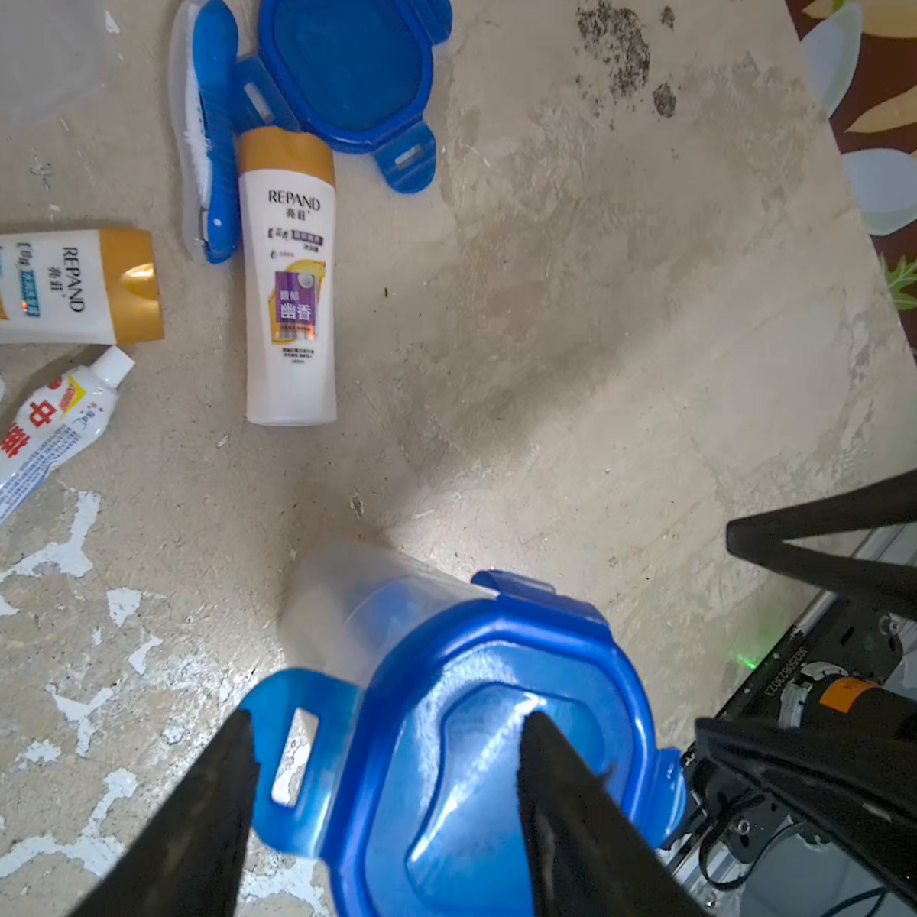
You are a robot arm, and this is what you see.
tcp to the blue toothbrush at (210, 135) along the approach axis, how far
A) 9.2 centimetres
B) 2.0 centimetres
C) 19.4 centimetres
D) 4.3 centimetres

C

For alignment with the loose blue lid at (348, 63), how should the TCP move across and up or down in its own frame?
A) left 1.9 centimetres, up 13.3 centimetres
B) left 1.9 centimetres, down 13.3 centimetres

A

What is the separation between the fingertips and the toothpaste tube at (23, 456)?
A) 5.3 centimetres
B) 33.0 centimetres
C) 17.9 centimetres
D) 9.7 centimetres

C

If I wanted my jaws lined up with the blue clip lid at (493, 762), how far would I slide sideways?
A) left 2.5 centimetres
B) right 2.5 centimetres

B

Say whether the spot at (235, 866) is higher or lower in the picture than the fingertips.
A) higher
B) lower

B

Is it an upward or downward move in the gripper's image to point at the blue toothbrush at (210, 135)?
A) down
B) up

B

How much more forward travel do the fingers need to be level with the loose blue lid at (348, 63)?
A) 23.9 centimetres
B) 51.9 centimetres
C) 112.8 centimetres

A

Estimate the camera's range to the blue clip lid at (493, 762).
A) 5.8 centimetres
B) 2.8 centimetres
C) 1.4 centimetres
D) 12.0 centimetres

D

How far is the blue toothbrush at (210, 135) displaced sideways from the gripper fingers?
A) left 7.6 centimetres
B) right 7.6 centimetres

A

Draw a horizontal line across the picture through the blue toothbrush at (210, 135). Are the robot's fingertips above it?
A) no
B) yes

A

